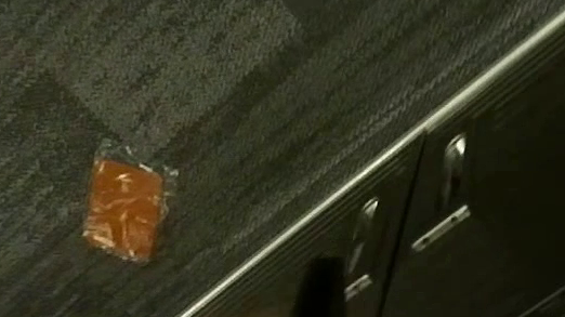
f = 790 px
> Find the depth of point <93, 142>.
48.0 in
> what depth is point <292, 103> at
44.4 in
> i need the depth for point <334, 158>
44.8 in
